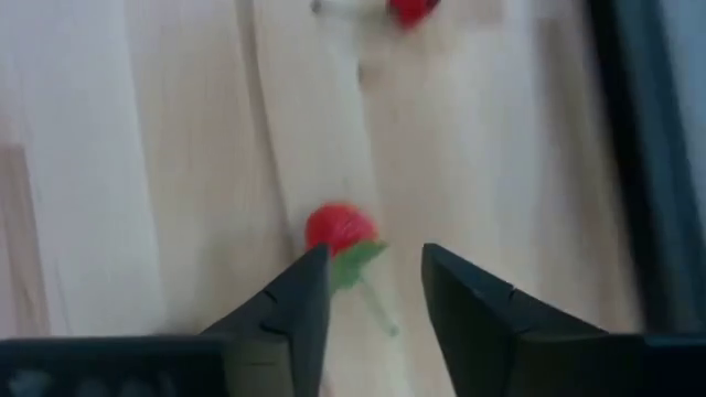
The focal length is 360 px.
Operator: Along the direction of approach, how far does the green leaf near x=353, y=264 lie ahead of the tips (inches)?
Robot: 0.9 inches
